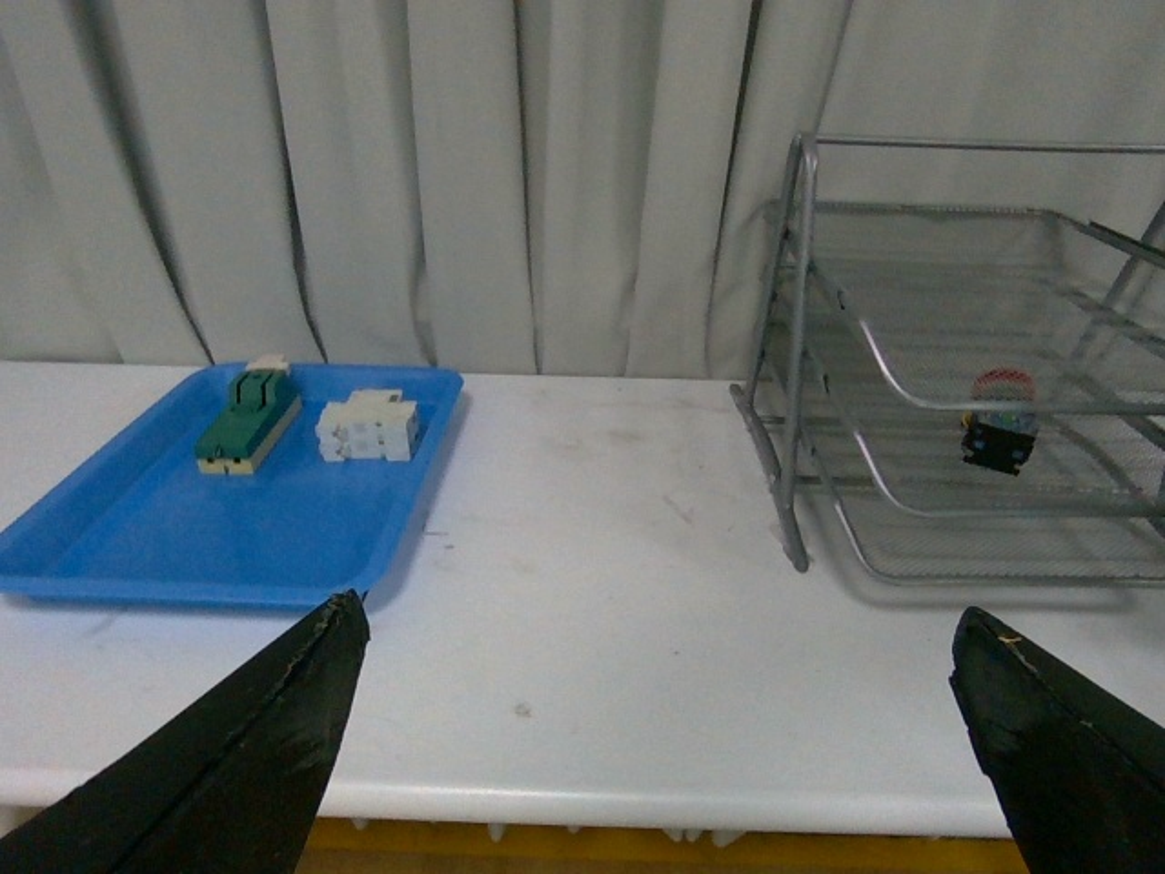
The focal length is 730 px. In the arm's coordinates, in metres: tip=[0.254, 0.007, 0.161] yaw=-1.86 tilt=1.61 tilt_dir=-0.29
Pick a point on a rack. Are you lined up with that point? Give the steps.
Rack: pixel (796, 365)
Where the gripper would land if lowered straight down: below the image
Offset right in the image: about 0.145 m
Offset up in the image: about 0.389 m
Image right, in the arm's axes = (cos(yaw), sin(yaw)) = (cos(-1.86), sin(-1.86)) = (-0.285, -0.958)
Image up, in the arm's axes = (-sin(yaw), cos(yaw)) = (0.958, -0.285)
Move = offset right * image right + offset up * image up = 0.145 * (-0.285, -0.958) + 0.389 * (0.958, -0.285) = (0.331, -0.250) m
Target = tip + move = (0.254, 0.007) + (0.331, -0.250) = (0.585, -0.243) m
Length of the move = sqrt(0.331^2 + (-0.250)^2) = 0.415 m
Lined up (within 0.02 m)? 0.415 >= 0.02, so no
